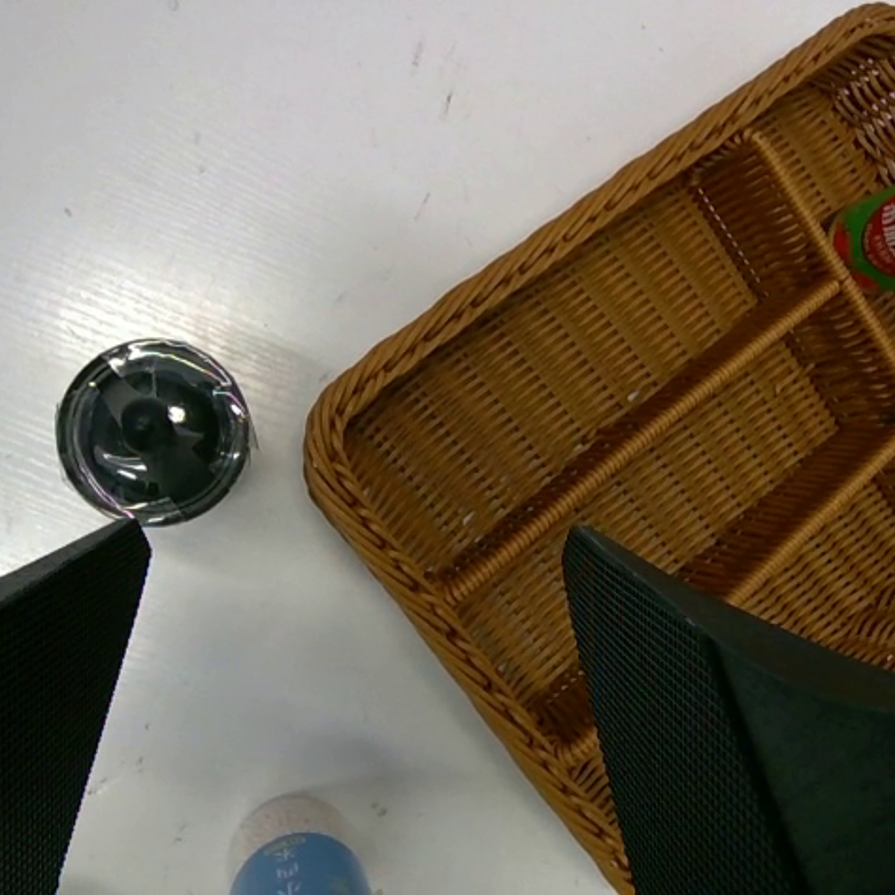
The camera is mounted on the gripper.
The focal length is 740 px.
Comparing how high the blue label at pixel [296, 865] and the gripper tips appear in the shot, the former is lower.
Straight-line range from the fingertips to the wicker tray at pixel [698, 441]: 30 cm.
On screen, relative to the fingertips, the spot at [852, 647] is lower.
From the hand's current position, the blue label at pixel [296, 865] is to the left.
